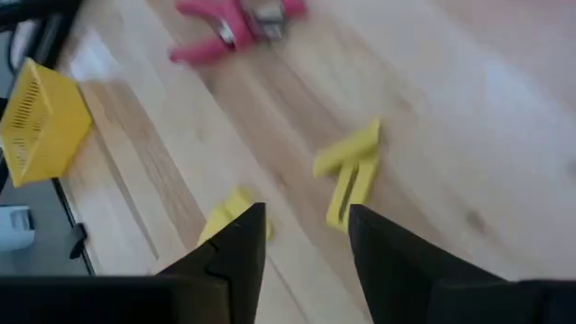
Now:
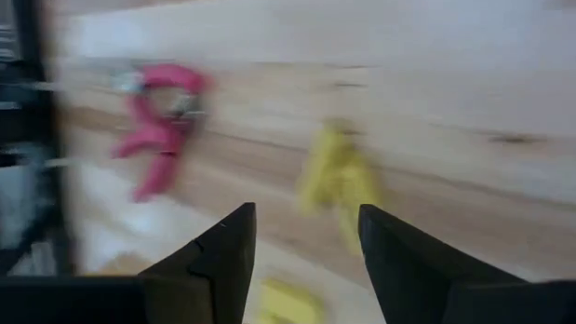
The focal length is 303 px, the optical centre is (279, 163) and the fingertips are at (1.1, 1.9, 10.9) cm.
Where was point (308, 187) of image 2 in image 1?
[328, 159]
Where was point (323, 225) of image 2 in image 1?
[318, 188]
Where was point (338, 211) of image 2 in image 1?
[335, 185]
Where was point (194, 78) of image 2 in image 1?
[297, 2]
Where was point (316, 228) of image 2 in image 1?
[312, 187]
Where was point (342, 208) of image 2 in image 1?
[342, 186]
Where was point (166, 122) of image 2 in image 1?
[246, 17]
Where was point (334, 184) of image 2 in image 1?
[350, 168]
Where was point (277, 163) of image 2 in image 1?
[314, 120]
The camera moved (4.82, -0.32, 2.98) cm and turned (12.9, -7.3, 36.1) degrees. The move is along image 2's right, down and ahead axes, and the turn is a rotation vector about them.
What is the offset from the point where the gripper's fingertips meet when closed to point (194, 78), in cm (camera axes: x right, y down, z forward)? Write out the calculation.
In image 1: (297, 2)
Lens distortion: small
Without the rotation = (297, 2) rotated by (-12.9, 7.3, -36.1) degrees = (260, 85)
Disparity in x = 260 - 194 = 66 px
Pixels from centre = 260 - 279 = -19 px
Depth = (focal length * move right - pixels from centre * move ahead) / disparity = (303 * 4.82 - (-19) * 2.98) / 66 = (1460.46 - (-56.62)) / 66 = 1517.08 / 66 = 23.0 cm
Right of the camera = (x - centre x) * depth / focal length = (194 - 279) * 23.0 / 303 = -6.5 cm
Down from the camera = (y - centre y) * depth / focal length = (78 - 163) * 23.0 / 303 = -6.5 cm
Offset = (right, down, depth) - fingertips = (-6.5, -6.5, 23.0) - (1.1, 1.9, 10.9) = (-7.6, -8.4, 12.1) cm
Between the fingers? no
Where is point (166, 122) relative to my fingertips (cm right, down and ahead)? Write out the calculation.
In image 1: (246, 17)
Lens distortion: small
Without the rotation = (246, 17) rotated by (-12.9, 7.3, -36.1) degrees = (230, 123)
Disparity in x = 230 - 166 = 64 px
Pixels from centre = 230 - 279 = -49 px
Depth = (focal length * move right - pixels from centre * move ahead) / disparity = (303 * 4.82 - (-49) * 2.98) / 64 = (1460.46 - (-146.02)) / 64 = 1606.48 / 64 = 25.1 cm
Right of the camera = (x - centre x) * depth / focal length = (166 - 279) * 25.1 / 303 = -9.4 cm
Down from the camera = (y - centre y) * depth / focal length = (122 - 163) * 25.1 / 303 = -3.4 cm
Offset = (right, down, depth) - fingertips = (-9.4, -3.4, 25.1) - (1.1, 1.9, 10.9) = (-10.5, -5.3, 14.2) cm
Between the fingers? no
